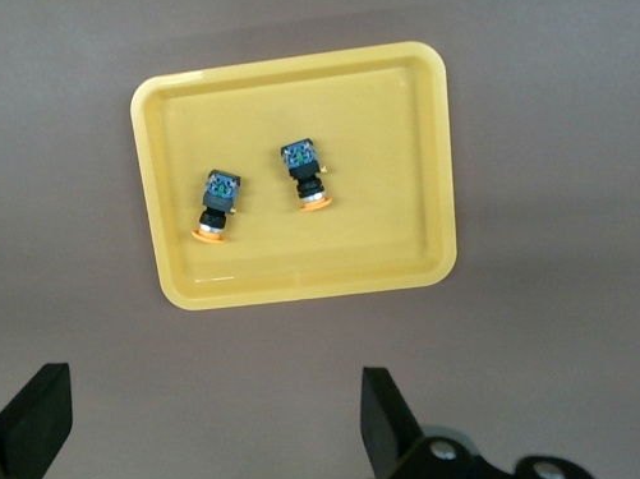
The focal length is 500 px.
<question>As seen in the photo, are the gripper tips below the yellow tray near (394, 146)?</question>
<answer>yes</answer>
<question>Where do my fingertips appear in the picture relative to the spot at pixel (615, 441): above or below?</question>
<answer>above</answer>
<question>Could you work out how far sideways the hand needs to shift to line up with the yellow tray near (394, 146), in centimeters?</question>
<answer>16.9 right</answer>
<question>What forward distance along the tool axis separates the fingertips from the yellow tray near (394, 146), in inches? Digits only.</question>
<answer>15.5</answer>
